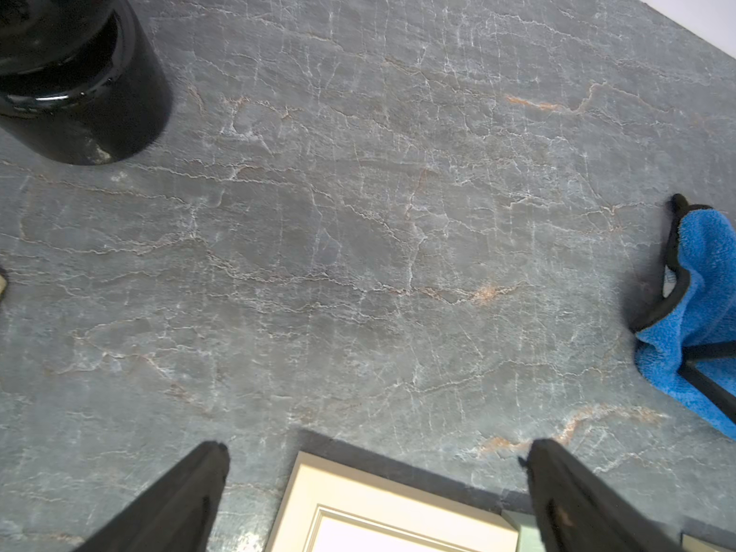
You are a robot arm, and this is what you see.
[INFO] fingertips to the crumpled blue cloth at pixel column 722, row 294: 33.4 cm
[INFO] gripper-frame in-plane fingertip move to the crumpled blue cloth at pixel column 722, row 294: Right: 28.9 cm, down: 3.9 cm
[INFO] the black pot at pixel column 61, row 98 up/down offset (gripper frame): Up: 9.2 cm
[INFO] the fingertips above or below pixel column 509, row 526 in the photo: Above
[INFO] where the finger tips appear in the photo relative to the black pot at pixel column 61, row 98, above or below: Below
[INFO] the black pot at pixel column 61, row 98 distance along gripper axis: 10.5 cm
